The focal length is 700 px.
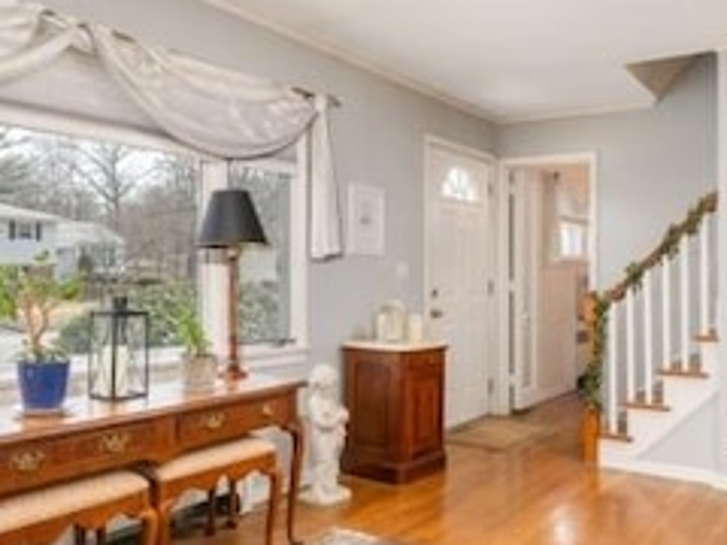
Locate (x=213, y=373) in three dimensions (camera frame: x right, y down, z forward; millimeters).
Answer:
(-596, 443, 2984)

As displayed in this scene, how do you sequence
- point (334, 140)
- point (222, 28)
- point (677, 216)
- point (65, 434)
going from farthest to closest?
point (677, 216)
point (334, 140)
point (222, 28)
point (65, 434)

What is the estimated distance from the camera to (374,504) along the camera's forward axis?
12.2 ft

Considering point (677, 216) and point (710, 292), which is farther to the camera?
point (677, 216)

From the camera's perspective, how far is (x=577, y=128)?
18.4 feet

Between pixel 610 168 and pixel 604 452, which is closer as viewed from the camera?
pixel 604 452

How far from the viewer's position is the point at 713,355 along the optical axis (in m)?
3.94

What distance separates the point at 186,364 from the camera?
295 centimetres

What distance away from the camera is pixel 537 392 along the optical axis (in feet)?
21.0

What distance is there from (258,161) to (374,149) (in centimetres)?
96

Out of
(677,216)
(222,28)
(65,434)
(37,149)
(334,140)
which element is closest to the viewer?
(65,434)

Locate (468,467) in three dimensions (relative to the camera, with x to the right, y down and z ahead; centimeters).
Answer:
(71, 127, 436)

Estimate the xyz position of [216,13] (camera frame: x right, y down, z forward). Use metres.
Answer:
(-0.67, -1.23, 3.63)

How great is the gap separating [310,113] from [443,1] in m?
0.95

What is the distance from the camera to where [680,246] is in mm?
4245

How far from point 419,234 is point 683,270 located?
69.6 inches

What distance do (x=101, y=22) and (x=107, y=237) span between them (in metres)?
0.89

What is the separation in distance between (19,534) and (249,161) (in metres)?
2.20

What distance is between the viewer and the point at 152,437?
2.54 m

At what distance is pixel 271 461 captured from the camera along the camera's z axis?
2.87 metres

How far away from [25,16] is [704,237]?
3.64 metres

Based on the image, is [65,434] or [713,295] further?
[713,295]

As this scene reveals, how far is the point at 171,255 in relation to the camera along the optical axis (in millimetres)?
3504
